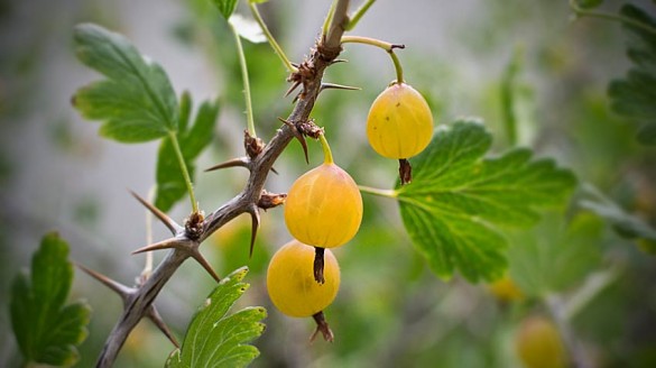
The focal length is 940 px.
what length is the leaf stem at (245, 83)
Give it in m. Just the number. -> 0.018
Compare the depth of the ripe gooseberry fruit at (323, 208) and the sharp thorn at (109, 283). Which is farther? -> sharp thorn
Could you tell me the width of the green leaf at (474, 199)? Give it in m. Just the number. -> 0.029
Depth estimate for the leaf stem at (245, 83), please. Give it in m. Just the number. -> 0.153
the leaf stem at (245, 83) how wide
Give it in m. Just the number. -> 0.001
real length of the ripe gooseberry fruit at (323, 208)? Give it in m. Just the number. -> 0.020
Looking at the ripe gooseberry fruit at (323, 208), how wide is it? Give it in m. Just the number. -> 0.011
